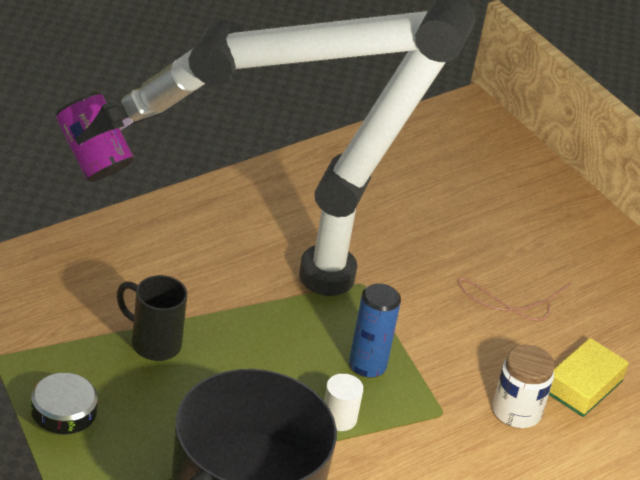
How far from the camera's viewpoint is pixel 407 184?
2887 mm

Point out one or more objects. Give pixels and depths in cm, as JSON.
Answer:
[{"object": "sponge", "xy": [587, 377], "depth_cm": 255.8}, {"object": "cylinder", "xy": [344, 400], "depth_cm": 243.5}]

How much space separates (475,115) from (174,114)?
1.26m

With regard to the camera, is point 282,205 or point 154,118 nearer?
point 282,205

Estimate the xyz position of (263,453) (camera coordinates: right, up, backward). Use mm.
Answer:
(-73, -277, -2420)

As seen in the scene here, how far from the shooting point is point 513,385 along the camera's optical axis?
247.3 centimetres

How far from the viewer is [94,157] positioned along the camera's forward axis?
2.64m

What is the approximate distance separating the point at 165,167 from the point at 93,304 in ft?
4.74

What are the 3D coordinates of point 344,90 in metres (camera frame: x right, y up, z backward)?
(0.057, 0.345, -4.314)

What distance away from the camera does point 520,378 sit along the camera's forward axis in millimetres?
2463

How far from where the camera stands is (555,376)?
2.55 metres

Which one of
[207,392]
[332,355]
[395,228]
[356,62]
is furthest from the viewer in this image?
[356,62]

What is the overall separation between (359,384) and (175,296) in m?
0.28

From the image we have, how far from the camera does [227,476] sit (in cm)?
238.2

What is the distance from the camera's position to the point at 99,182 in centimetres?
395.6

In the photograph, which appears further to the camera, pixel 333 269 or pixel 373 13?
pixel 373 13

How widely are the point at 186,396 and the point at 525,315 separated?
595 mm

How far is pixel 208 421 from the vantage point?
7.896ft
